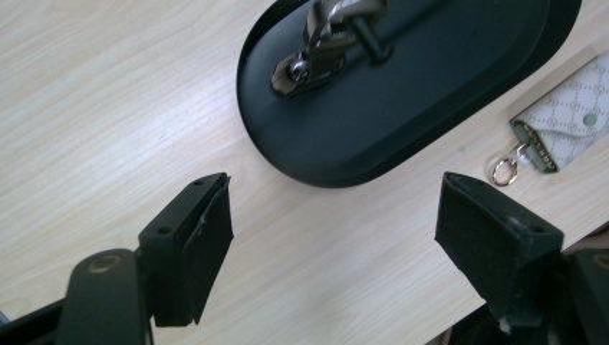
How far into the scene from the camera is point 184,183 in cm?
25.9

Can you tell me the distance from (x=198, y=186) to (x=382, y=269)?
243mm

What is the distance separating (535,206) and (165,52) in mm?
360

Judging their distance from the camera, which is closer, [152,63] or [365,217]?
[152,63]

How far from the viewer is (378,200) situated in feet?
0.92

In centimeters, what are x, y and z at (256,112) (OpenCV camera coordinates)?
(-3.9, -4.9, 25.5)

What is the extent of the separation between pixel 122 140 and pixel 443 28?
28.0 cm

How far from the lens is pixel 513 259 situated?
0.07 metres

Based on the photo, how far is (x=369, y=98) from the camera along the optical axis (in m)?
0.26

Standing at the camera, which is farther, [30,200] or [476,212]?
[30,200]

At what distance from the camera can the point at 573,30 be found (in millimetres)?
279

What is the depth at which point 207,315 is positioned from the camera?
0.28 m

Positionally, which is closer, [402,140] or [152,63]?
[152,63]

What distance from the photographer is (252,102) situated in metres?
0.25

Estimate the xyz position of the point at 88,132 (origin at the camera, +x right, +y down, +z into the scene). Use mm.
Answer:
(-171, -31, 244)

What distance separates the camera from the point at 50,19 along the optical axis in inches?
9.02

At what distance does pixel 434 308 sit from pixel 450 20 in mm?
265
